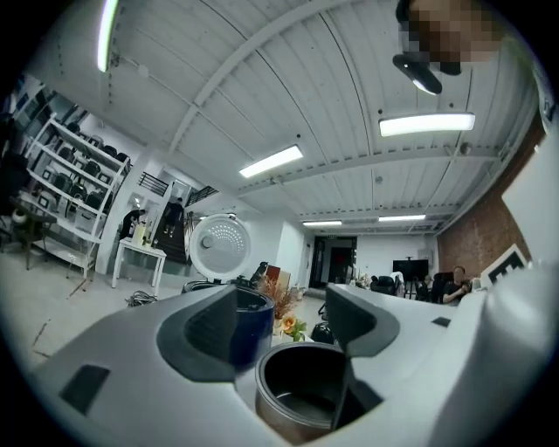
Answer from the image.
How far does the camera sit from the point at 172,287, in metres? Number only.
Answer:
2.138
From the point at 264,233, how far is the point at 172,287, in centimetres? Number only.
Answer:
287.0
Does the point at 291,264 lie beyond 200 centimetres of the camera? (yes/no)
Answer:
yes
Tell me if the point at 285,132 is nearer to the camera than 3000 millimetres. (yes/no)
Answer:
yes
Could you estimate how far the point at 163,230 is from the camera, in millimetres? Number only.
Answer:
4127
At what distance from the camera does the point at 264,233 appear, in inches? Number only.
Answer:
164.5
